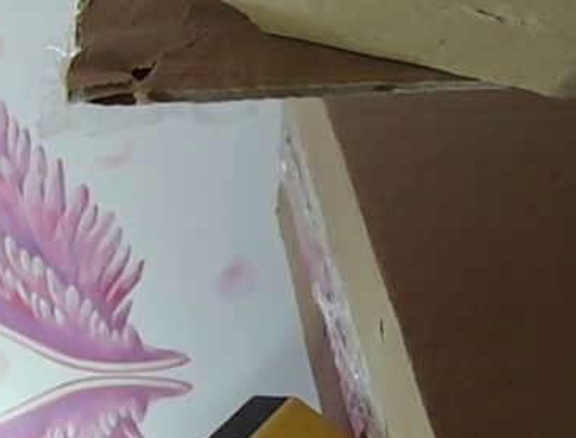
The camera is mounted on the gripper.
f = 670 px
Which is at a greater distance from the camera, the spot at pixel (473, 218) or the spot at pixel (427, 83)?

The spot at pixel (473, 218).

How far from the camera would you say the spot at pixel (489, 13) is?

2.7 in.

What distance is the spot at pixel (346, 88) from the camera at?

3.4 in.

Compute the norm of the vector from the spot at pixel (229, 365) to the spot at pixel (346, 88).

29.2 in.

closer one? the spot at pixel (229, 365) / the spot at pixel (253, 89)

The spot at pixel (253, 89).

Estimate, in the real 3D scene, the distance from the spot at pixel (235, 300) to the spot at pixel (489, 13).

29.5 in.

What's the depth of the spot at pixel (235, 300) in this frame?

31.7 in.

